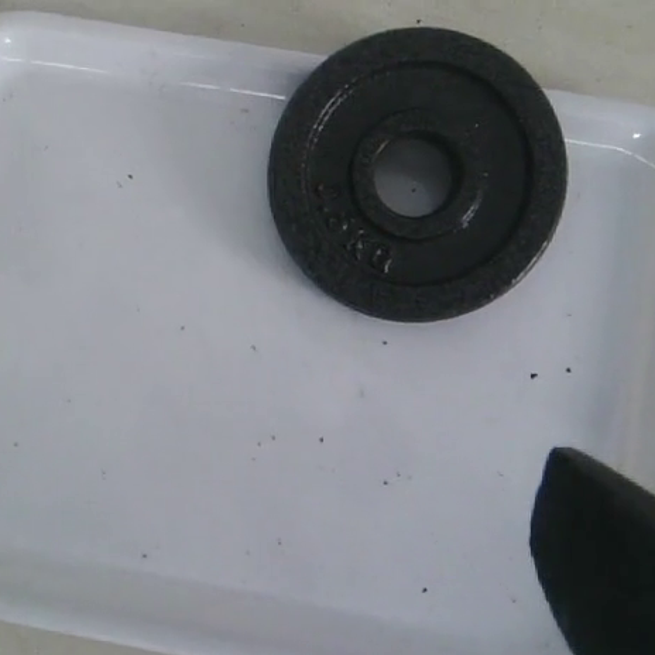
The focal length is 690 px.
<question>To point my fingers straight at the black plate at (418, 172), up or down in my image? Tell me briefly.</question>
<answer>Move up in the image.</answer>
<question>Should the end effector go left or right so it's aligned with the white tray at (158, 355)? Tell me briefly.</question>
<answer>Left, no doubt.</answer>
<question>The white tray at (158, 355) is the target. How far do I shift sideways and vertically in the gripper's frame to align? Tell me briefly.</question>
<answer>The gripper should go 0.029 meters left and 0.022 meters down.</answer>
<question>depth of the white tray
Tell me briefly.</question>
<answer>Roughly 0.230 meters.</answer>
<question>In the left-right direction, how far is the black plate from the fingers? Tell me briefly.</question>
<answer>0.054 meters right to line up with the black plate.</answer>
